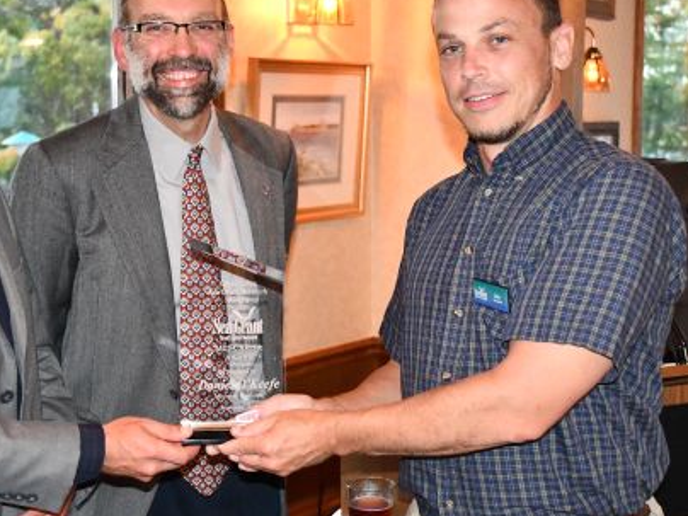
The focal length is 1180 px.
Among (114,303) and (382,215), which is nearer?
(114,303)

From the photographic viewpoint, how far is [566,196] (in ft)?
5.99

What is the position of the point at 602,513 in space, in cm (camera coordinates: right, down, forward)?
(40, 40, 185)

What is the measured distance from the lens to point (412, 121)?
4434 millimetres

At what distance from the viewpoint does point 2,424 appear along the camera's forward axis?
183 centimetres

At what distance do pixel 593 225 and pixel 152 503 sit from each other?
1053mm

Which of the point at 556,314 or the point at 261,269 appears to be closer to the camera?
the point at 556,314

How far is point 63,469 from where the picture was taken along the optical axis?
1.87 m

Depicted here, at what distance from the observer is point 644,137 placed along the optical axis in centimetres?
629

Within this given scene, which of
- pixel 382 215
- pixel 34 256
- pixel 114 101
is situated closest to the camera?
pixel 34 256

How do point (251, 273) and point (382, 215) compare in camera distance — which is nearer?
point (251, 273)

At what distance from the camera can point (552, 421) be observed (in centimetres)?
177

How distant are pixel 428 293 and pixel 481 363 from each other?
0.53 ft

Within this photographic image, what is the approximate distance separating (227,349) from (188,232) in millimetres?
250

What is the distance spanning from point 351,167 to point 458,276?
2.53 metres

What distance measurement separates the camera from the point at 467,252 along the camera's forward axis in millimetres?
1911

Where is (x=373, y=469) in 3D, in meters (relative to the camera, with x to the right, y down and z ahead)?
(0.07, 0.48, 2.69)

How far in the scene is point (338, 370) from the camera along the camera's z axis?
4.40 m

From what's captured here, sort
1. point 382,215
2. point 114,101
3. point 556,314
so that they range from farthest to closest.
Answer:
point 382,215
point 114,101
point 556,314

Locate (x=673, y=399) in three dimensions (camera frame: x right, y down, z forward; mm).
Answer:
(684, 294, 2462)

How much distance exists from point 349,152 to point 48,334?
7.39 feet

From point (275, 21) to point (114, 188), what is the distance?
1843mm

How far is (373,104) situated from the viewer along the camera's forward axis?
4.53 m
